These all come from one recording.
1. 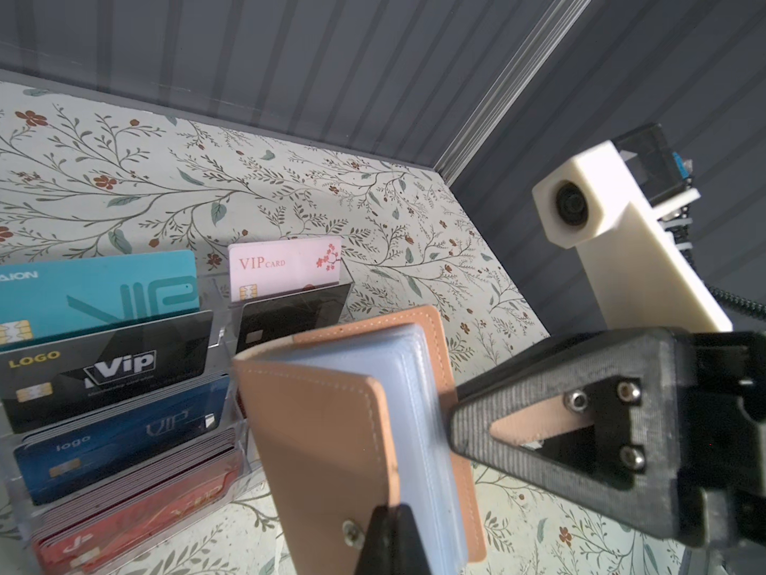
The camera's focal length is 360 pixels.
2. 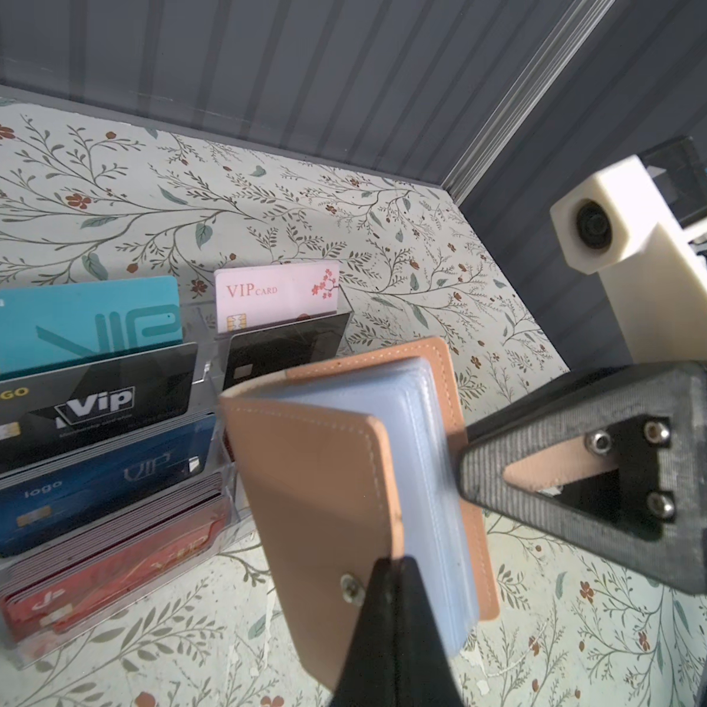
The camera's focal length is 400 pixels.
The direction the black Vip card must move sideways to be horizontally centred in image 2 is right.
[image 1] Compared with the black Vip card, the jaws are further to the right in the image.
